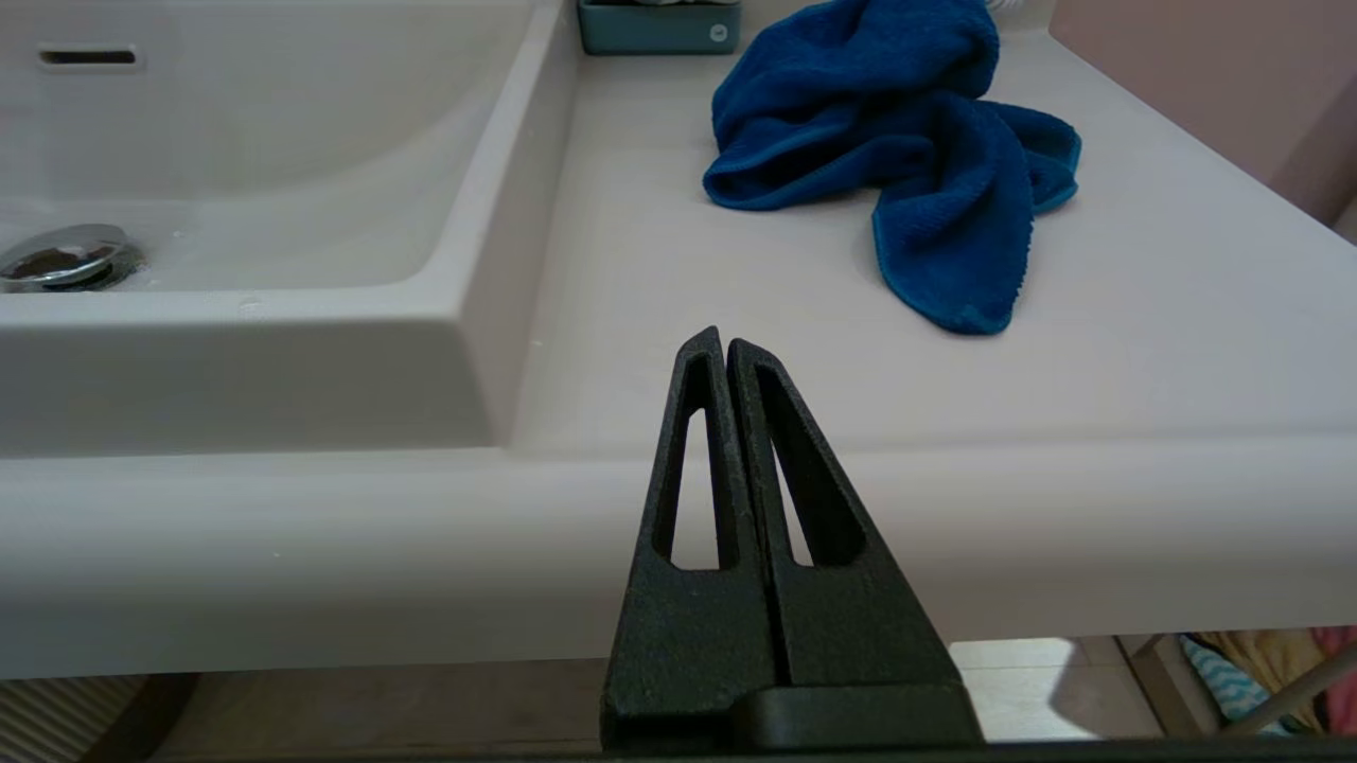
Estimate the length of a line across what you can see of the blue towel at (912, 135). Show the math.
Real size ≈ 17.5 cm
Edge pixels: (749, 46), (1049, 211)
Apparent size = √((1049 - 749)² + (211 - 46)²) = 342 px
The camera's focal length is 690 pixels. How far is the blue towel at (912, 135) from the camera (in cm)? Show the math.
Depth = focal length · real size / apparent size = 690 · 17.5 / 342 = 35.3 cm
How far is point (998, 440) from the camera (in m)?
0.233
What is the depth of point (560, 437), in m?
0.236
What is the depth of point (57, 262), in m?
0.400
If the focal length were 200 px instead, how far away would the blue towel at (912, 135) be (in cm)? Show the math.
Depth = focal length · real size / apparent size = 200 · 17.5 / 342 = 10.2 cm
